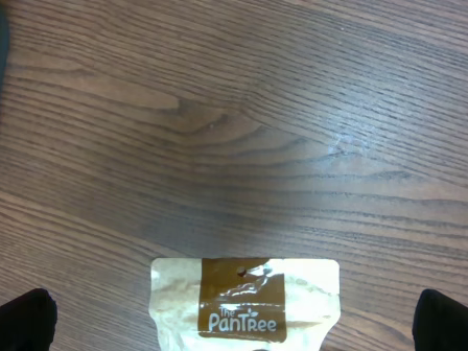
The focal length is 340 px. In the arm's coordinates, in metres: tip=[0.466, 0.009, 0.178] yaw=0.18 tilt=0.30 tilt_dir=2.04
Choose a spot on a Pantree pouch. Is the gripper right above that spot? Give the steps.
Pantree pouch: at (244, 311)
Where the gripper would land: (248, 193)
Offset right in the image ≈ -0.001 m
Offset up in the image ≈ -0.092 m
Image right, in the arm's axes = (cos(yaw), sin(yaw)) = (cos(0.18), sin(0.18)) = (0.984, 0.179)
Image up, in the arm's axes = (-sin(yaw), cos(yaw)) = (-0.179, 0.984)
Move = offset right × image right + offset up × image up = -0.001 × (0.984, 0.179) + (-0.092) × (-0.179, 0.984) = (0.015, -0.091) m
Target = tip + move = (0.466, 0.009) + (0.015, -0.091) = (0.481, -0.082) m
Distance to move = √(0.015² + (-0.091)²) = 0.092 m
Lined up (within 0.02 m)? 0.092 ≥ 0.02, so no
